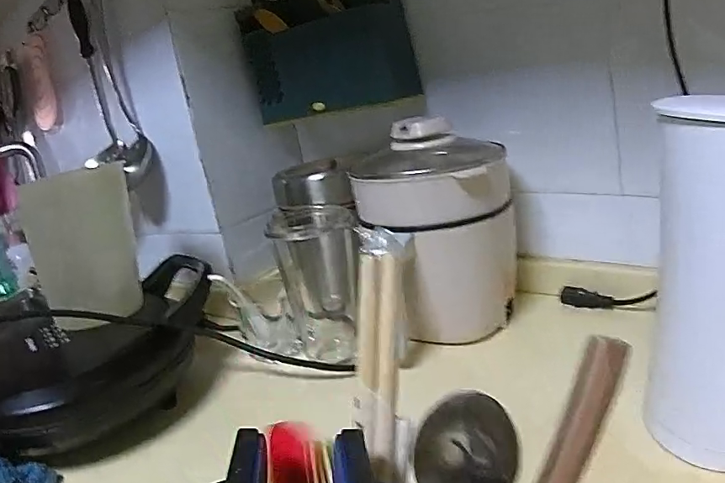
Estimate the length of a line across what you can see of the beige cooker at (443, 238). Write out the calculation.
Real size ~ 23.3 cm
Opposite edges: (418, 117), (465, 344)
Apparent size = sqrt((465 - 418)**2 + (344 - 117)**2) = 232 px
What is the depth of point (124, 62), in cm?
64.8
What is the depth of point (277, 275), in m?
0.696
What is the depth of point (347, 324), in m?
0.580
